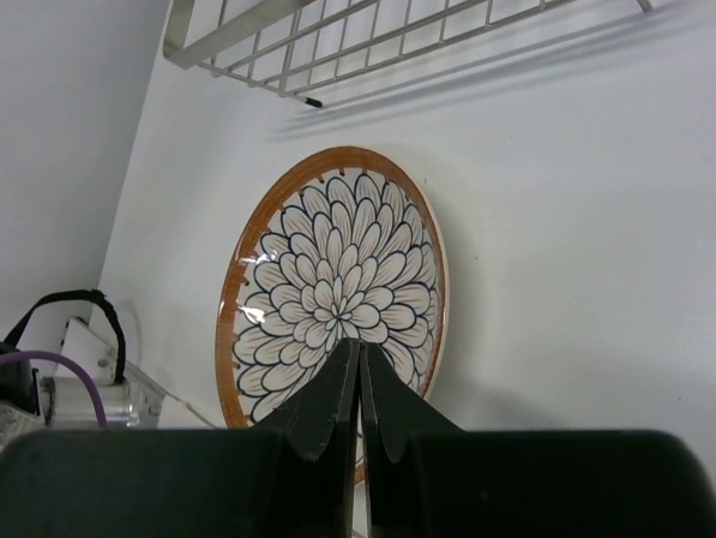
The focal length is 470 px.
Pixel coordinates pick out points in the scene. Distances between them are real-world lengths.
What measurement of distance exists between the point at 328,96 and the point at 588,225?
0.237 metres

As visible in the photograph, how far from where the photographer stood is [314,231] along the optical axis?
0.323 meters

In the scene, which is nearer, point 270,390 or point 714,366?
point 714,366

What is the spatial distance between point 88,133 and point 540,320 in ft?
2.668

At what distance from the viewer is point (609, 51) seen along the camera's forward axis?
0.214 metres

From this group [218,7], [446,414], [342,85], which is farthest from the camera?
[218,7]

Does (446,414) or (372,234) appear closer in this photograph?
(446,414)

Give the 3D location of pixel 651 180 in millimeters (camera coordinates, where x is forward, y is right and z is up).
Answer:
(190, 119, 36)

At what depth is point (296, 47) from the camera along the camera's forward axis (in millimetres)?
420

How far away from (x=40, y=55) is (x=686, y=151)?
86.6 cm

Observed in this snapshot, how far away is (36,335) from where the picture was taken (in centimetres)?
76.6

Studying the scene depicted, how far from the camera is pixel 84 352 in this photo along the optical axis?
647 millimetres

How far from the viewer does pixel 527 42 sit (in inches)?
9.74

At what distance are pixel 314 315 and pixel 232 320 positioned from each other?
71 mm

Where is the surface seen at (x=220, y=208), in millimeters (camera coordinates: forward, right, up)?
(464, -135, 59)

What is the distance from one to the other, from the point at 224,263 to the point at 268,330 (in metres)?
0.124

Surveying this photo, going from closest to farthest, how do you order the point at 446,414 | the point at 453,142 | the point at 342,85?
the point at 446,414, the point at 453,142, the point at 342,85

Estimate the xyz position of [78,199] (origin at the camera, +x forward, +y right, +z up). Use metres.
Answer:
(0.783, -0.462, 0.114)

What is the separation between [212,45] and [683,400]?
0.297 m

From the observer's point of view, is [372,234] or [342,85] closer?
[372,234]

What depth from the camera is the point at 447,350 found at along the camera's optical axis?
242 millimetres

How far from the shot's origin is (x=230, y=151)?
0.474 meters

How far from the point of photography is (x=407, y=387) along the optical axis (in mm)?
100
